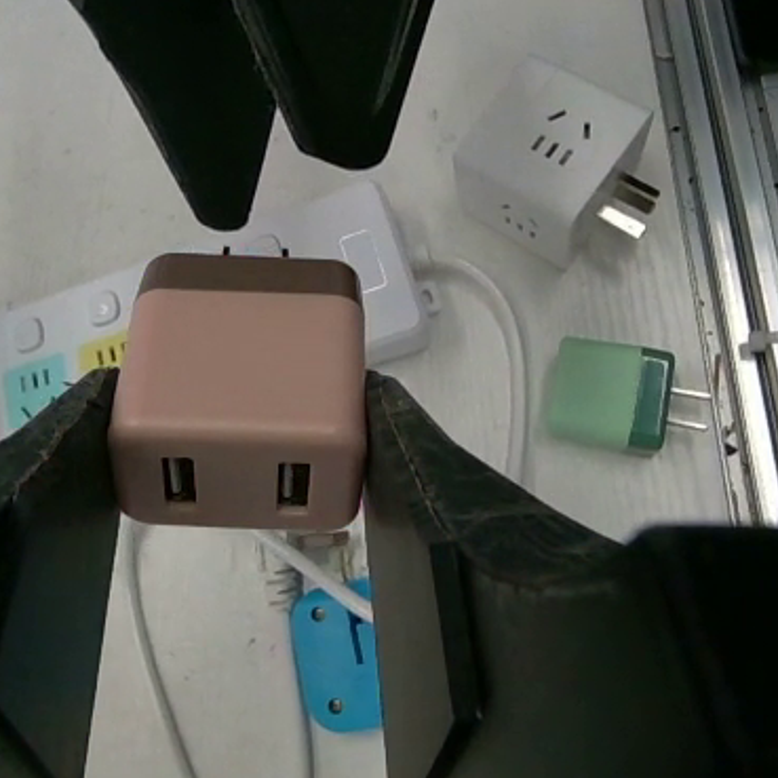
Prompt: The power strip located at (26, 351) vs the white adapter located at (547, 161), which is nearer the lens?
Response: white adapter

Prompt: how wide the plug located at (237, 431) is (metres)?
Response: 0.039

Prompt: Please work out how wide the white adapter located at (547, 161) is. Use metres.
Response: 0.083

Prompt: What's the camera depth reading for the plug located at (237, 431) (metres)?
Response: 0.125

